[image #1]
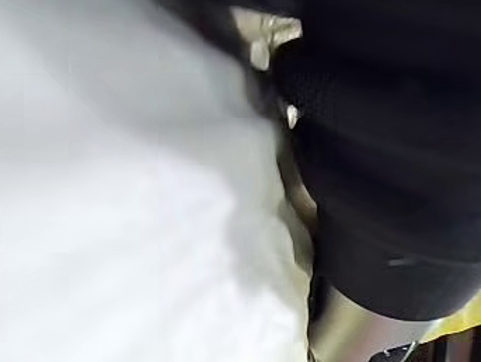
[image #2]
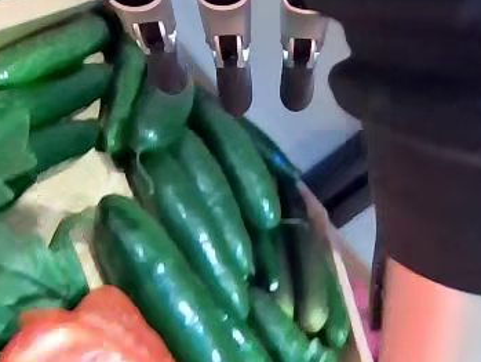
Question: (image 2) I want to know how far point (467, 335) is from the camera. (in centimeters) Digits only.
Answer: 7.7

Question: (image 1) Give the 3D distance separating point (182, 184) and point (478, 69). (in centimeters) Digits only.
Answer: 5.6

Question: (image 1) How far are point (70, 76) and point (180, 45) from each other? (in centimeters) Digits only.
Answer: 2.5

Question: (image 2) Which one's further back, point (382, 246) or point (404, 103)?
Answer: point (382, 246)

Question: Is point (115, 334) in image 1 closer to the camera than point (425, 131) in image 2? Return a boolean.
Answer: False

